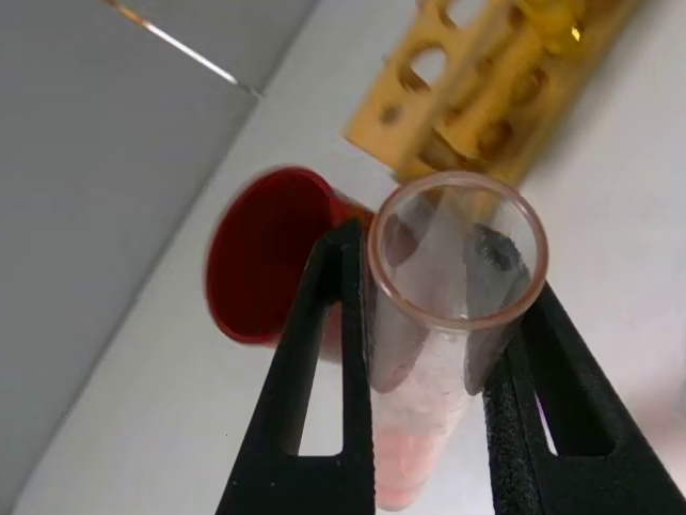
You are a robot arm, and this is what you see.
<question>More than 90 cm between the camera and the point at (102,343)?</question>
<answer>nope</answer>
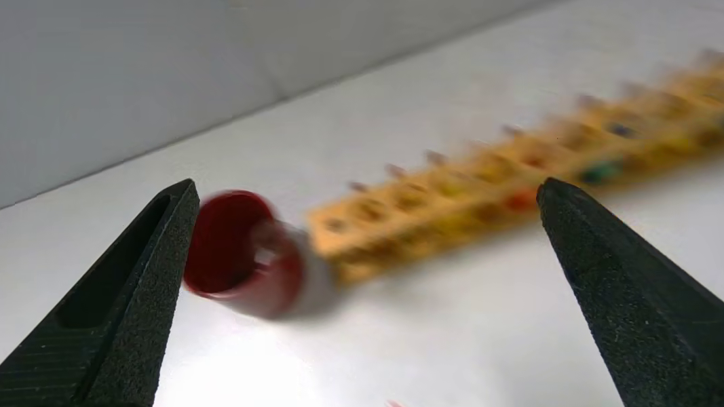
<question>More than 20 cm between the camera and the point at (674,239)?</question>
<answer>yep</answer>
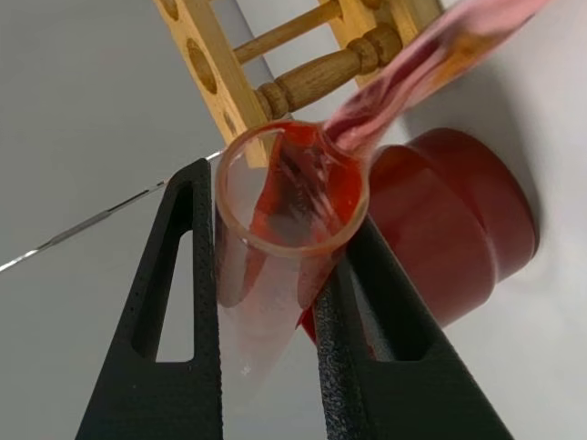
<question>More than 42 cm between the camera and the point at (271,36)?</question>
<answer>nope</answer>
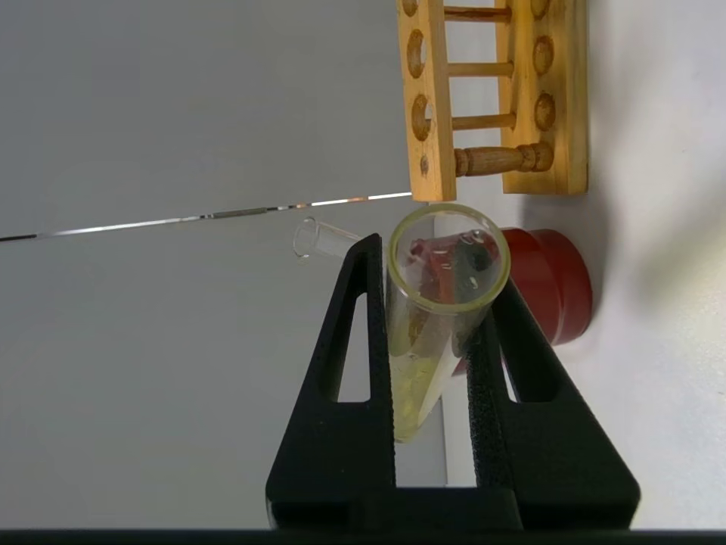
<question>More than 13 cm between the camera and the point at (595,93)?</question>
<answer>yep</answer>
